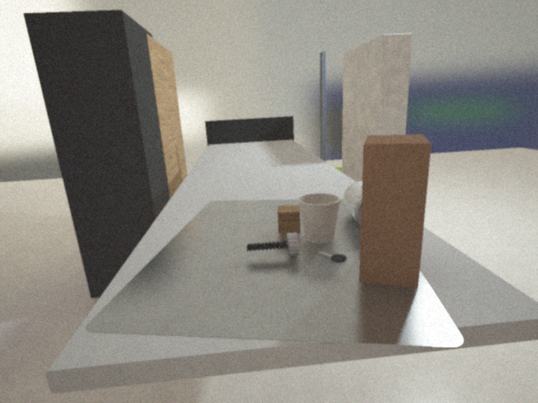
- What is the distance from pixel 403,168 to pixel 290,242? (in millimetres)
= 212
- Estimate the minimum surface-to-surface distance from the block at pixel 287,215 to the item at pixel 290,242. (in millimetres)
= 76
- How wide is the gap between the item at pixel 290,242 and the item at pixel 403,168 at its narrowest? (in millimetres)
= 98
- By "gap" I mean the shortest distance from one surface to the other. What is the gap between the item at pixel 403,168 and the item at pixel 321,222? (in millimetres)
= 55
